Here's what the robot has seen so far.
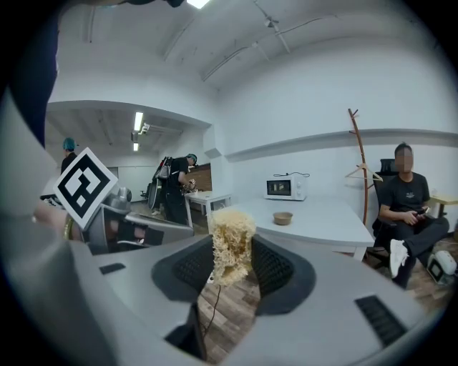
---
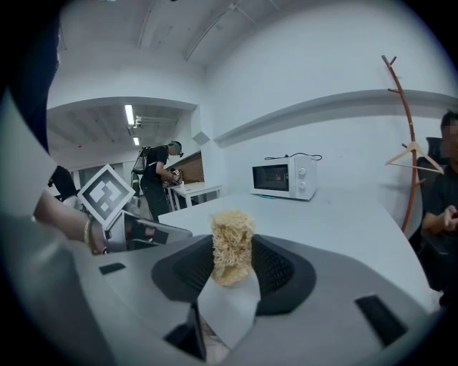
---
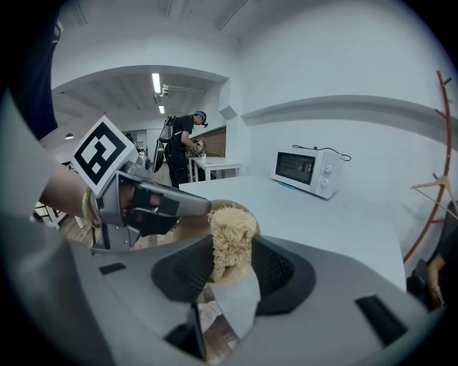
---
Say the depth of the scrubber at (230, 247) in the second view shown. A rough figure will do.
That's 0.1 m.

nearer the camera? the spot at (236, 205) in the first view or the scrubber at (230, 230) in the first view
It's the scrubber at (230, 230) in the first view.

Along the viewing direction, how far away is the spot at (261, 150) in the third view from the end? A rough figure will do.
About 1.7 m from the camera.

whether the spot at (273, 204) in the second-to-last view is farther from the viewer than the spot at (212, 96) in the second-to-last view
No.

